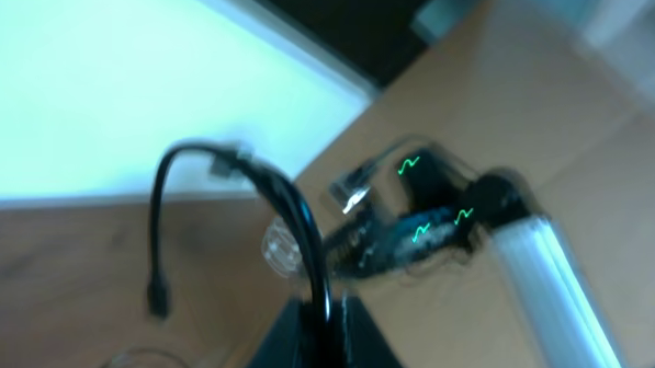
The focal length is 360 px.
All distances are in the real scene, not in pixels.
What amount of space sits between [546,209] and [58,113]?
882 millimetres

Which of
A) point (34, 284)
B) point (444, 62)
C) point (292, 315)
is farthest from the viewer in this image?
point (444, 62)

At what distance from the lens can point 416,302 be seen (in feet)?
2.952

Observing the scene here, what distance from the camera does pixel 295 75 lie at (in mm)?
637

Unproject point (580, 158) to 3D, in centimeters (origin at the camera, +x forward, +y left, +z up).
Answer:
(74.9, -53.4, 5.4)

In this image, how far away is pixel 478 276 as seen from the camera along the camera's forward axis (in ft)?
2.743

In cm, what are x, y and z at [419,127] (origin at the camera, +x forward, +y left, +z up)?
(89.2, -22.9, 14.1)

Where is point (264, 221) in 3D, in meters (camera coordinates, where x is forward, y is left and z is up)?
(0.831, 0.146, -0.088)

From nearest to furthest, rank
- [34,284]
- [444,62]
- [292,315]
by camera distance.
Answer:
[292,315], [34,284], [444,62]

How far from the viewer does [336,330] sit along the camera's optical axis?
0.079m

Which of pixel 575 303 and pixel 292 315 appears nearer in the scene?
pixel 292 315

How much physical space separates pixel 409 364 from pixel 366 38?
78.7 centimetres

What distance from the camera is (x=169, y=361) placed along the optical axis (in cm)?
46.0

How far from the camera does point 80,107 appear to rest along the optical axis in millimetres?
416

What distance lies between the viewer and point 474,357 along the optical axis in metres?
0.834

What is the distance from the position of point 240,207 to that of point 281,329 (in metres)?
0.749

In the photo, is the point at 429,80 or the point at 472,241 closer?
the point at 472,241

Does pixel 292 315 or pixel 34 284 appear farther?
pixel 34 284

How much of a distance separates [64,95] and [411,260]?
0.423m

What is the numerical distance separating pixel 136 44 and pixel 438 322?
845 millimetres

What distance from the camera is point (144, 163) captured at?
1.852ft

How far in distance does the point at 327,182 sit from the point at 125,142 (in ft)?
1.922

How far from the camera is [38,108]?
0.386 metres
